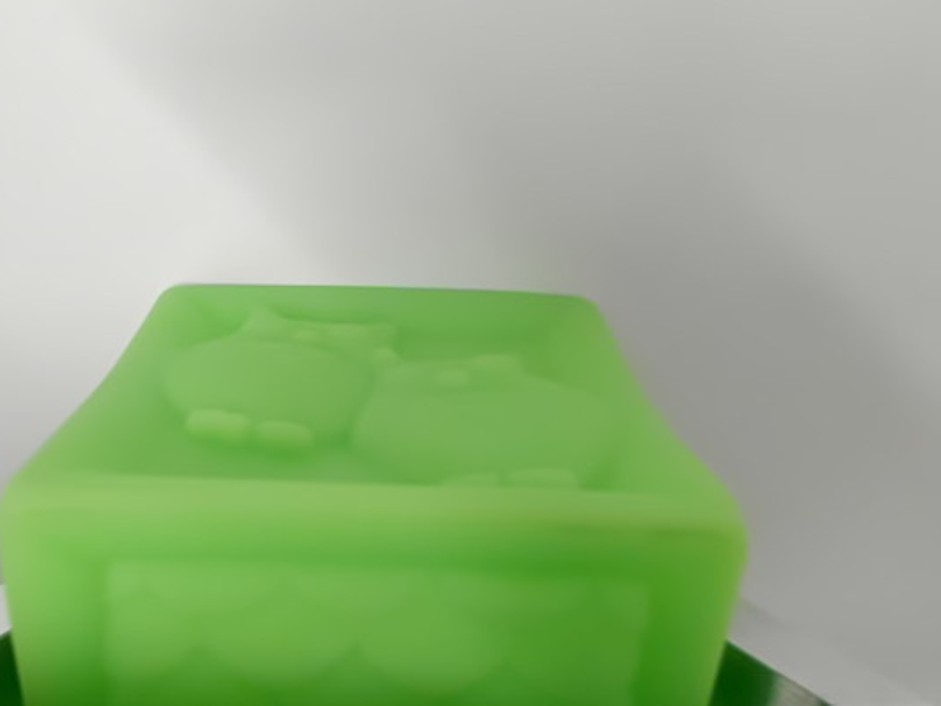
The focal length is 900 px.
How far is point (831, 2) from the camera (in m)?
0.103
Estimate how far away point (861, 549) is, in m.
0.123
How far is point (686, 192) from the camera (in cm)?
11.0
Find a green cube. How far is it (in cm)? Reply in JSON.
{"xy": [327, 501], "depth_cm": 6.7}
